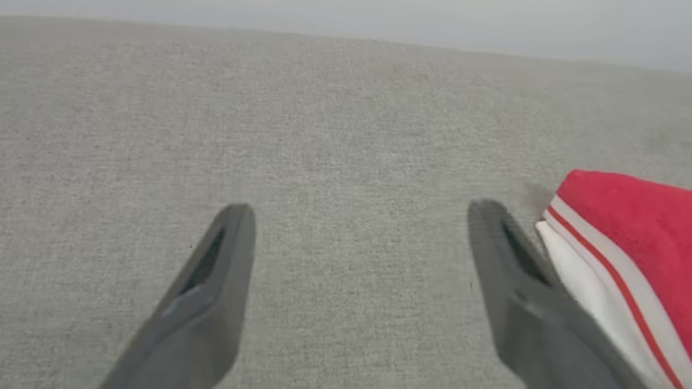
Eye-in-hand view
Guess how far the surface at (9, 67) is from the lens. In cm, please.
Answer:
34.7
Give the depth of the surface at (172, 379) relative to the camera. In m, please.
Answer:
0.071
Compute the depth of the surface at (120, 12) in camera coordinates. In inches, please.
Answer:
20.4
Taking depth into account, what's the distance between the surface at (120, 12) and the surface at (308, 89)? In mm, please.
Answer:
282
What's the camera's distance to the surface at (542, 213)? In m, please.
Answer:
0.293
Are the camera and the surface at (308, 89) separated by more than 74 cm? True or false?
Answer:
false
